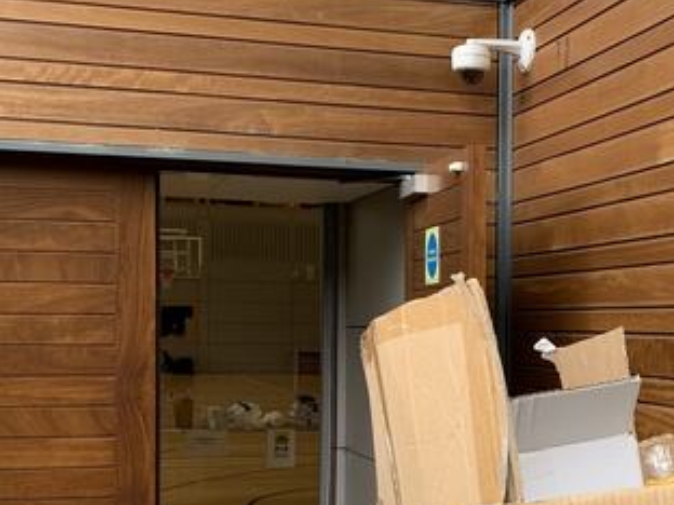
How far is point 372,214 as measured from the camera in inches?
200

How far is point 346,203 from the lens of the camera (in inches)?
219

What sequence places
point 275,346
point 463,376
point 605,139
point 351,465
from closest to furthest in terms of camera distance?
point 463,376
point 605,139
point 351,465
point 275,346

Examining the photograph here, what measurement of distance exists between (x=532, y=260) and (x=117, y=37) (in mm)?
1676

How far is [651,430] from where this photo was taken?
3.28 m

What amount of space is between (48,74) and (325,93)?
0.96 meters

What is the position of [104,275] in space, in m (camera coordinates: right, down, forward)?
(-0.83, 0.09, 4.33)

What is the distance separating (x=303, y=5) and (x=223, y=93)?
45 centimetres

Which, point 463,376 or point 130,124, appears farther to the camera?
point 130,124

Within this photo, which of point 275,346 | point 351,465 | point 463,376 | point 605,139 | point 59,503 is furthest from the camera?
point 275,346

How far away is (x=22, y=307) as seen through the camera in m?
4.27

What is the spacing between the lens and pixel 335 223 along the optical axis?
18.6 ft

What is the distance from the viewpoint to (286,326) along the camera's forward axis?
11.1 meters

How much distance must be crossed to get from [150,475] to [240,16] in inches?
67.7

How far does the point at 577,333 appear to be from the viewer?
374 cm

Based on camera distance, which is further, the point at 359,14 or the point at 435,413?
the point at 359,14

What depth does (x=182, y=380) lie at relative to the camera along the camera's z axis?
10824mm

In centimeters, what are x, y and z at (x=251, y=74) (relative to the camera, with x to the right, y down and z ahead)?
(-30, -65, 427)

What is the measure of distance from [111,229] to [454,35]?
149 cm

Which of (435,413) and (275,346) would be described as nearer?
(435,413)

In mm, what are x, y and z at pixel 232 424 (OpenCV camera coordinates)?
(-904, 1521, 10215)

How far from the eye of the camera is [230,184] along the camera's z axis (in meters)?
5.20

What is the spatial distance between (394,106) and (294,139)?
40 centimetres
